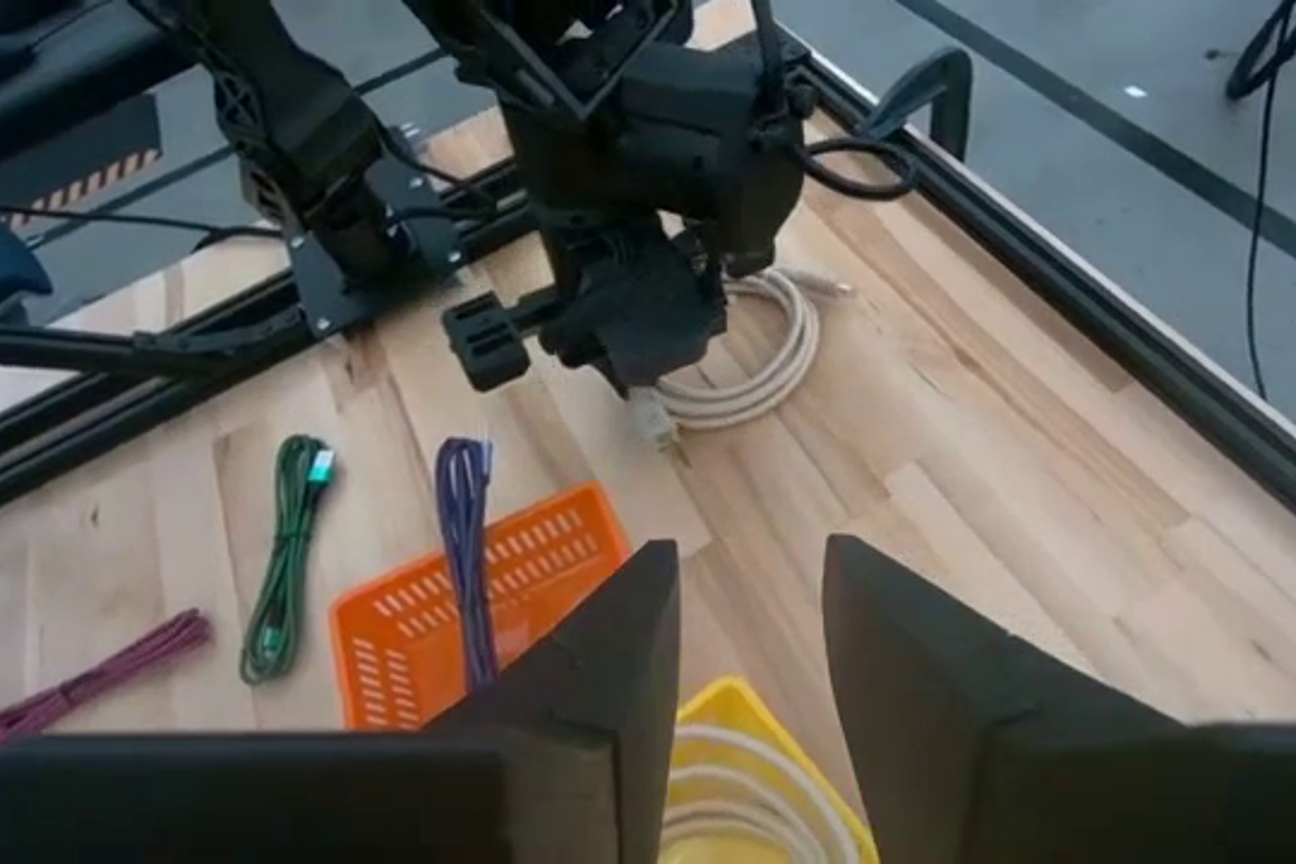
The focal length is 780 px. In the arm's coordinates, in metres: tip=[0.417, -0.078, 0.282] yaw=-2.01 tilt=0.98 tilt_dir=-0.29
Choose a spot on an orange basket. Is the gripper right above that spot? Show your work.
Orange basket: pixel (558, 550)
Where the gripper would land: (839, 827)
Gap right in the image ~ -0.139 m
Gap up in the image ~ 0.148 m
Image right, in the arm's axes = (cos(yaw), sin(yaw)) = (cos(-2.01), sin(-2.01)) = (-0.425, -0.905)
Image up, in the arm's axes = (-sin(yaw), cos(yaw)) = (0.905, -0.425)
Move = gap right * image right + gap up * image up = -0.139 * (-0.425, -0.905) + 0.148 * (0.905, -0.425) = (0.193, 0.063) m
New position = tip + move = (0.417, -0.078) + (0.193, 0.063) = (0.610, -0.015) m
Length of the move = sqrt(0.193**2 + 0.063**2) = 0.203 m
Lined up (within 0.02 m)? 0.203 >= 0.02, so no
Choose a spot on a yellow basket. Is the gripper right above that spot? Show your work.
Yellow basket: pixel (728, 706)
Where the gripper would land: (839, 827)
Gap right in the image ~ -0.044 m
Gap up in the image ~ 0.051 m
Image right, in the arm's axes = (cos(yaw), sin(yaw)) = (cos(-2.01), sin(-2.01)) = (-0.425, -0.905)
Image up, in the arm's axes = (-sin(yaw), cos(yaw)) = (0.905, -0.425)
Move = gap right * image right + gap up * image up = -0.044 * (-0.425, -0.905) + 0.051 * (0.905, -0.425) = (0.065, 0.018) m
New position = tip + move = (0.417, -0.078) + (0.065, 0.018) = (0.482, -0.060) m
Length of the move = sqrt(0.065**2 + 0.018**2) = 0.067 m
Lined up (within 0.02 m)? 0.067 >= 0.02, so no
